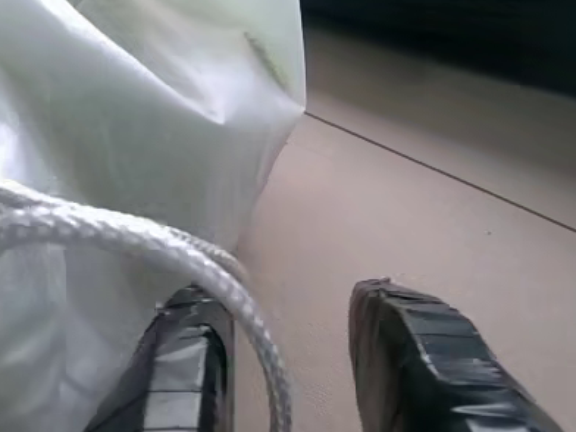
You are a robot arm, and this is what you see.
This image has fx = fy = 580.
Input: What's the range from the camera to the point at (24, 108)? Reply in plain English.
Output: In camera coordinates, the point at (24, 108) has a depth of 9.0 cm.
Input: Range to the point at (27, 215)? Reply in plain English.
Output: Relative to the camera, the point at (27, 215) sits at a depth of 7.3 cm.
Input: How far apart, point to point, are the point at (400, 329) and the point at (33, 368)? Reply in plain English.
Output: The real-world distance between the point at (400, 329) and the point at (33, 368) is approximately 5.2 cm.
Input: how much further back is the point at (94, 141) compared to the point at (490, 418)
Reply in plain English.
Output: The depth gap between the point at (490, 418) and the farther point at (94, 141) is 3.8 cm.
